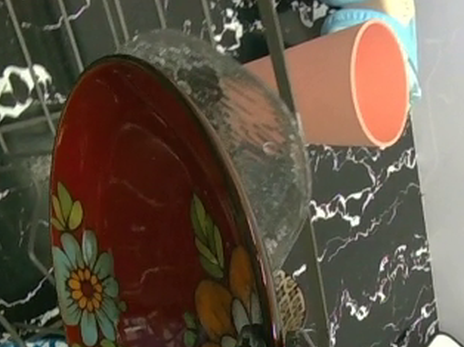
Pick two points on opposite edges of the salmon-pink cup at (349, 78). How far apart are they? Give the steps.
True size ≈ 7.7 cm
Endpoints: (339, 31), (364, 145)
Apparent size = √((364 − 339)² + (145 − 31)²) = 117 px
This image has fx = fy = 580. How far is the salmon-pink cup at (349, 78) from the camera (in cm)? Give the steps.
Depth = focal length × true size / apparent size = 580 × 7.7 / 117 = 38.2 cm
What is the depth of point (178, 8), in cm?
41.8
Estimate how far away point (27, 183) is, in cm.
33.2
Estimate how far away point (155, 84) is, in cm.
15.8
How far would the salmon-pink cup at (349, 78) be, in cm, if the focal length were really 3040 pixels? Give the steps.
Depth = focal length × true size / apparent size = 3040 × 7.7 / 117 = 200.1 cm
